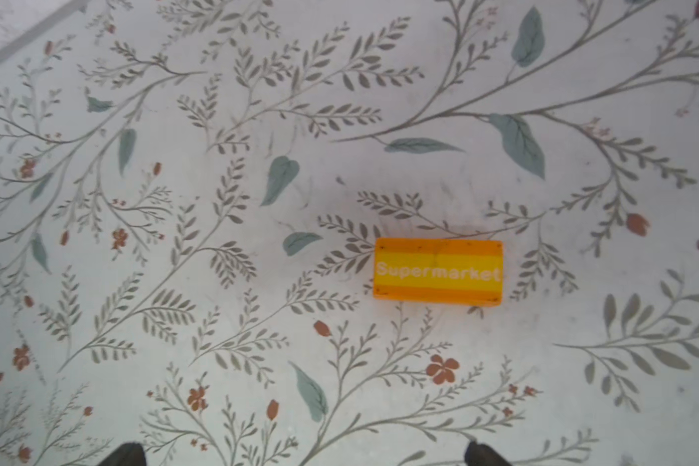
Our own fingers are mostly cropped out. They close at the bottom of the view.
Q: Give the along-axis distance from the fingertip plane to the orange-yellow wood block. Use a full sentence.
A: Only counting the approach direction, the orange-yellow wood block is forward of the fingertip plane by 3.1in.
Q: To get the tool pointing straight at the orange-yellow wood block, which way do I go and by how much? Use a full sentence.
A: Before approaching the orange-yellow wood block, the arm must first move 2.8in right and 0.7in up.
